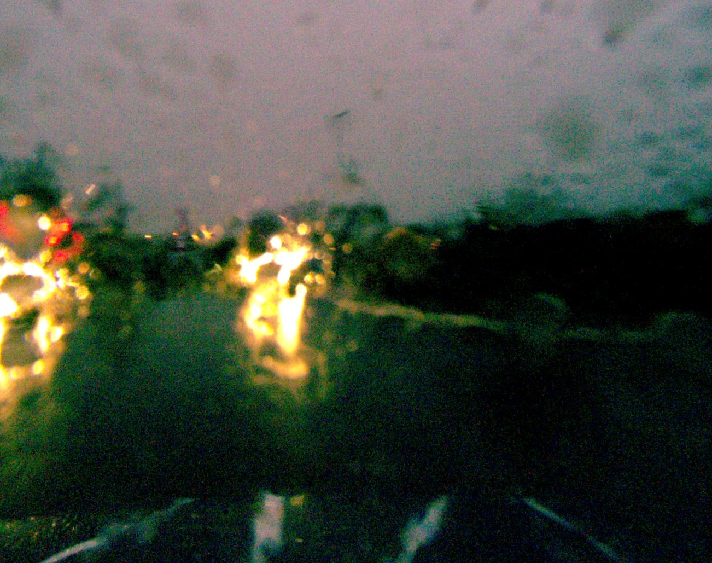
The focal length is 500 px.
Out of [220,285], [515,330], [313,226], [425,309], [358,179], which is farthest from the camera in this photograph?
[313,226]

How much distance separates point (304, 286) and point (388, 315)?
24.1 feet

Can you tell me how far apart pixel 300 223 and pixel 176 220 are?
50.3ft

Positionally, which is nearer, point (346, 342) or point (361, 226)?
point (346, 342)

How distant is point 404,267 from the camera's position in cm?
1316

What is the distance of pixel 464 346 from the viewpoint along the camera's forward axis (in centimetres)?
811

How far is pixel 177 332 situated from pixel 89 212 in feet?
66.5

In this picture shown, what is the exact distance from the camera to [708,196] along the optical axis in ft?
34.6

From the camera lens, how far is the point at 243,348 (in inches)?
302

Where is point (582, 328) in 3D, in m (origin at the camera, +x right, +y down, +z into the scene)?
(3.46, 0.70, 8.62)

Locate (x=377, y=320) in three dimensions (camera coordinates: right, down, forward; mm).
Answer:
(319, 747, 9963)

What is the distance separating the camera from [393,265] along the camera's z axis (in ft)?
42.1

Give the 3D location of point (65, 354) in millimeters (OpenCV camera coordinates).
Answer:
(-4705, 1194, 7471)

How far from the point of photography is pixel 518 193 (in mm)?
8696

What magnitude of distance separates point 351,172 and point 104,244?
14325mm

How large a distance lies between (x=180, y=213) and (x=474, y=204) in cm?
4460

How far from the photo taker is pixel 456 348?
798cm

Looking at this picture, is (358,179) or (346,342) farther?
(358,179)

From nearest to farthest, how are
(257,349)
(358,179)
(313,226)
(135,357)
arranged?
1. (135,357)
2. (257,349)
3. (358,179)
4. (313,226)

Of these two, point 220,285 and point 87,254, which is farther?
point 87,254

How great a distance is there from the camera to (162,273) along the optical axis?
25.5m

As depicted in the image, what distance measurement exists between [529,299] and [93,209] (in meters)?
24.3

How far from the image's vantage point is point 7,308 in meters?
11.7
